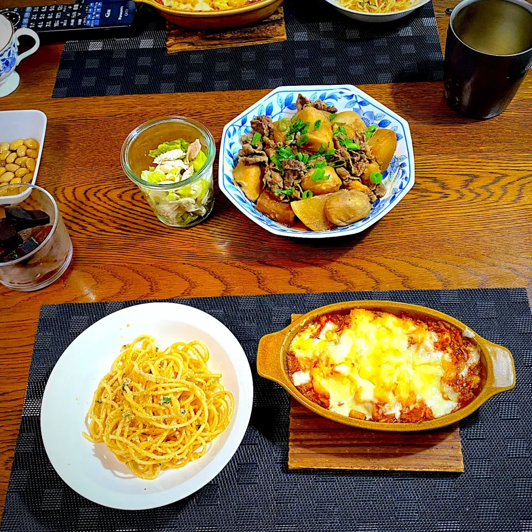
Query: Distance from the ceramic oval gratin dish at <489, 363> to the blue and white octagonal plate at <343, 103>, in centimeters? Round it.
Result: approx 33 cm
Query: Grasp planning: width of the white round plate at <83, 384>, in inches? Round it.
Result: I'd put it at 7 in.
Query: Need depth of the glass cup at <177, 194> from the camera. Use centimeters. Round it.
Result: Roughly 75 cm from the viewpoint.
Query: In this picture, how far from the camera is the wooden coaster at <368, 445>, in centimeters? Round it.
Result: That's 66 cm.
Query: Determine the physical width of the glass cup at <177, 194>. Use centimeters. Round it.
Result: The glass cup at <177, 194>: about 8 cm.
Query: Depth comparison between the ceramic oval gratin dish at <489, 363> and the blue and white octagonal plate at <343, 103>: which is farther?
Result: Farther: the blue and white octagonal plate
